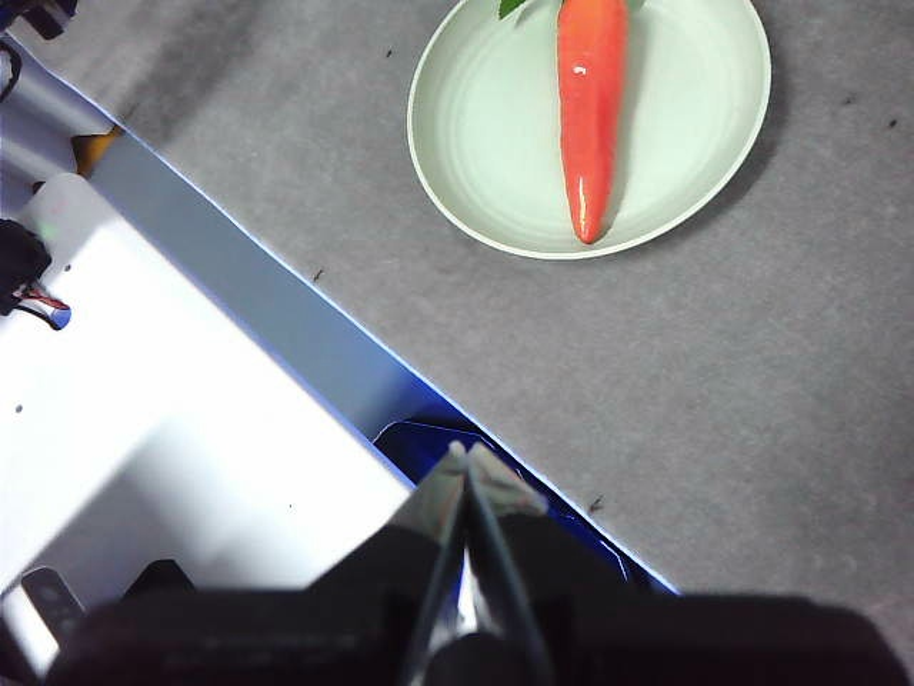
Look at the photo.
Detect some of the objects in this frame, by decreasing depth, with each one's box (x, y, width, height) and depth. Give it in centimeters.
1. light green plate: [407, 0, 364, 259]; 39.5 cm
2. red chili pepper: [557, 0, 71, 244]; 35.3 cm

